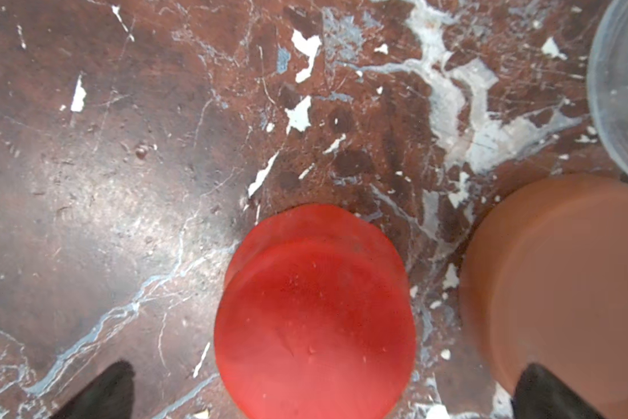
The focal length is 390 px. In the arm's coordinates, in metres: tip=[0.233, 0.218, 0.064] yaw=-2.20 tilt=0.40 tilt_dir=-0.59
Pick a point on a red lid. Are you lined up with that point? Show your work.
Red lid: at (314, 330)
Where the gripper would land: (326, 326)
Error right in the image: about -0.004 m
Error up in the image: about -0.002 m
Image right, in the arm's axes = (cos(yaw), sin(yaw)) = (cos(-2.20), sin(-2.20)) = (-0.589, -0.808)
Image up, in the arm's axes = (-sin(yaw), cos(yaw)) = (0.808, -0.589)
Move = error right * image right + error up * image up = -0.004 * (-0.589, -0.808) + (-0.002) * (0.808, -0.589) = (0.001, 0.004) m
New position = tip + move = (0.233, 0.218) + (0.001, 0.004) = (0.234, 0.222) m
Distance to move = sqrt(0.001^2 + 0.004^2) = 0.004 m
Lined up (within 0.02 m)? 0.004 < 0.02, so yes
